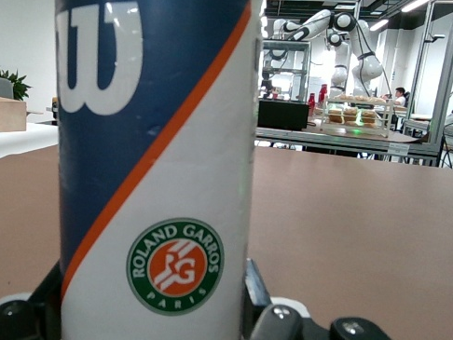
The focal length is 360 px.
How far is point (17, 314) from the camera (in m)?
0.11
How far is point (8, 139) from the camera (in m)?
0.99
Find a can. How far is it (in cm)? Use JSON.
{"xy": [157, 4], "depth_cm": 9.1}
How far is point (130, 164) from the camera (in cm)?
9.9
